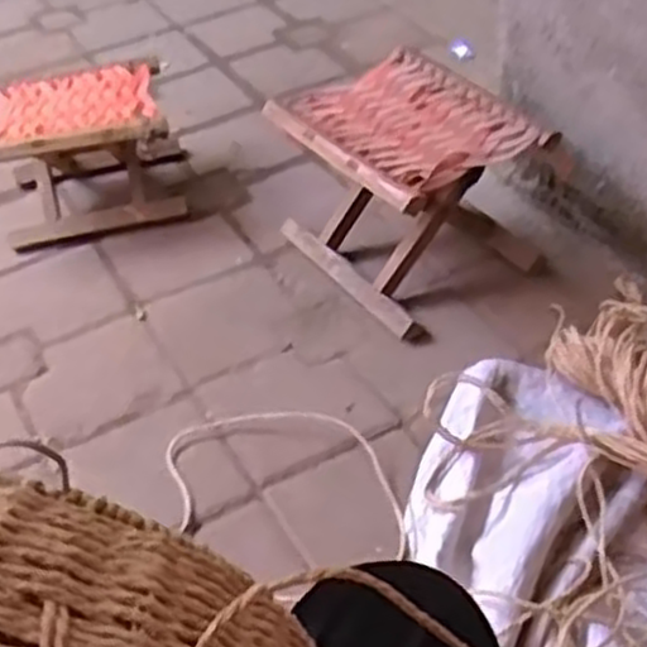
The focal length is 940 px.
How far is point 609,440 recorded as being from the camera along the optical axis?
3.506 ft

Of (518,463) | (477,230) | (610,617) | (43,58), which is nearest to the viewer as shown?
(610,617)

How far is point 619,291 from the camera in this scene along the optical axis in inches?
52.43

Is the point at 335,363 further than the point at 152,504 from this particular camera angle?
Yes

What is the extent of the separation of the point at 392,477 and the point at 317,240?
470mm

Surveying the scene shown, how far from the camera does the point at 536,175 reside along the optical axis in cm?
152.1

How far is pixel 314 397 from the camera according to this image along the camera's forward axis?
124.2cm

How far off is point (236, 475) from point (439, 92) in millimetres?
616

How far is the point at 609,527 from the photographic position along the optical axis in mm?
1027

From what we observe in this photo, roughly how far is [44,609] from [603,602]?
0.743 m

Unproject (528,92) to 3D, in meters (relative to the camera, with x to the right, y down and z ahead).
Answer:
(0.312, -0.350, 1.435)

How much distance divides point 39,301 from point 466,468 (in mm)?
726

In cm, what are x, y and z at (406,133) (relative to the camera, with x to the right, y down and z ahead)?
(11.2, -25.7, 128.5)

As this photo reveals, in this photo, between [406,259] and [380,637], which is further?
[406,259]

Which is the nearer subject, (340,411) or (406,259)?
(340,411)

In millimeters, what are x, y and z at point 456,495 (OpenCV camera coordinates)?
(150, 194, 1047)

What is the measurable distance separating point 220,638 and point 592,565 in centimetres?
70.4

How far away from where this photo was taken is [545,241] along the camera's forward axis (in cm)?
144.5

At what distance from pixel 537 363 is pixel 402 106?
40.4cm

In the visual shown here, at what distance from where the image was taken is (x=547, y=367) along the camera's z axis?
1234 millimetres

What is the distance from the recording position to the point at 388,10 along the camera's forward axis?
7.099 ft

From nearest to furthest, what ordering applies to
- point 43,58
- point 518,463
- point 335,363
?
point 518,463 → point 335,363 → point 43,58

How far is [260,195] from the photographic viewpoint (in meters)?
1.608
